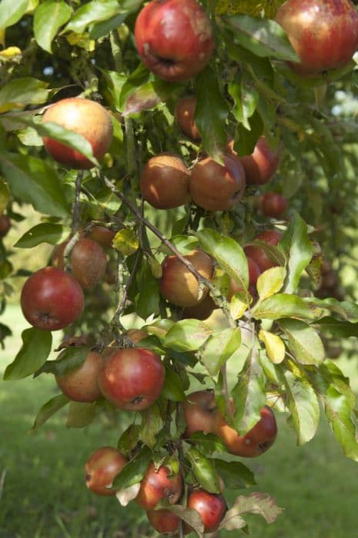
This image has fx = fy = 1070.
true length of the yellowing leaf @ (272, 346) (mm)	37
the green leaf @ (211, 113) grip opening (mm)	34
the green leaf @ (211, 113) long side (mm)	93
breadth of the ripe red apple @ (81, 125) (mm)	69
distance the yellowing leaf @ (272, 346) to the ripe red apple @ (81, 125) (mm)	292
